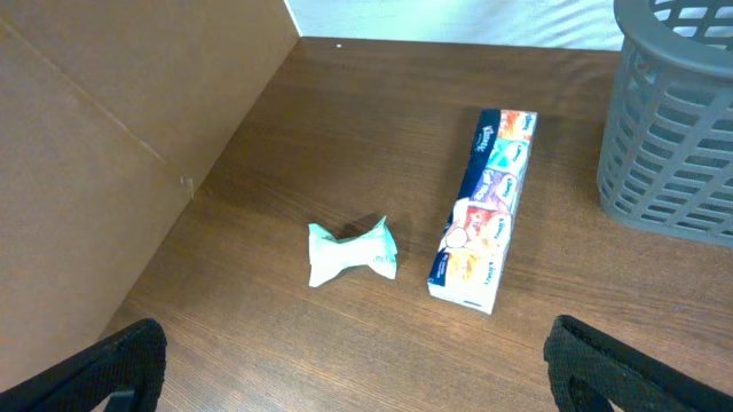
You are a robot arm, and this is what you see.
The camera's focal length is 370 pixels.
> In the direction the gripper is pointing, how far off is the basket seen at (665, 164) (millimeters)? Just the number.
222
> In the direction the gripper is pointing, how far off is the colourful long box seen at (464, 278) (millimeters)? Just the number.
260
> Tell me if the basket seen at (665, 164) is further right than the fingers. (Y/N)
Y
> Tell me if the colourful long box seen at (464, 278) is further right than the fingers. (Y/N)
Y
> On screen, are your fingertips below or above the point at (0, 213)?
below
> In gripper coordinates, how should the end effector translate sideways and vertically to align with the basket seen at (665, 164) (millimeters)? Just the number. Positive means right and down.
(250, 31)
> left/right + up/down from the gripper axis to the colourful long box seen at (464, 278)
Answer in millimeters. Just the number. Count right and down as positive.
(106, 176)
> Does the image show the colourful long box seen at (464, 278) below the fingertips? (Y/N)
N
